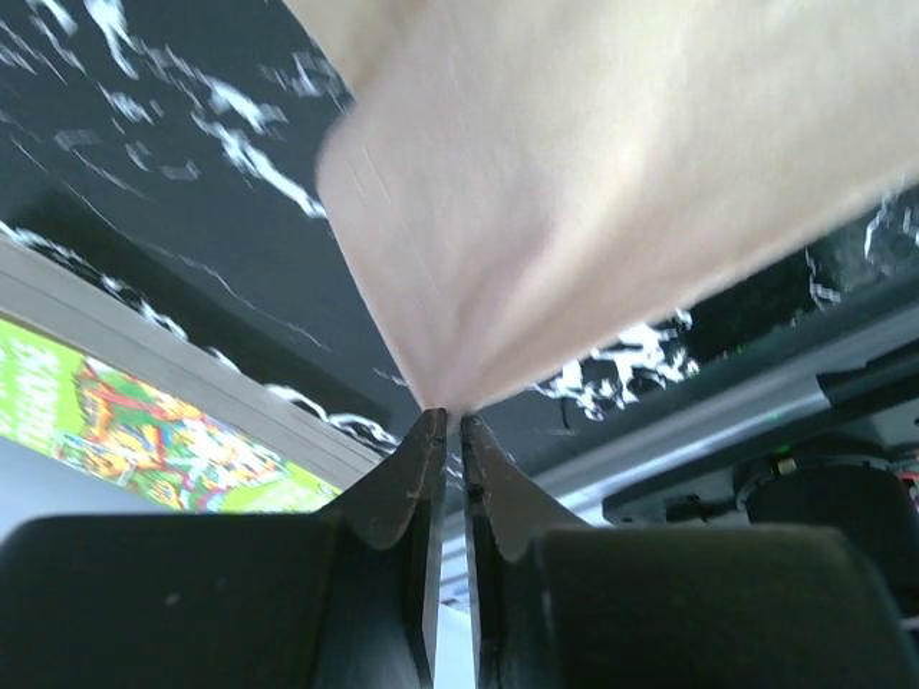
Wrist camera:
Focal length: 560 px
Would the hand remain short of the tan cloth at (550, 172) following a 40 mm forward move along its axis? (Y/N)
Answer:
Y.
In which direction and by how much should the end effector translate sideways to align with the tan cloth at (550, 172) (millimeters)? Roughly is fine.
Answer:
Right 29 mm.
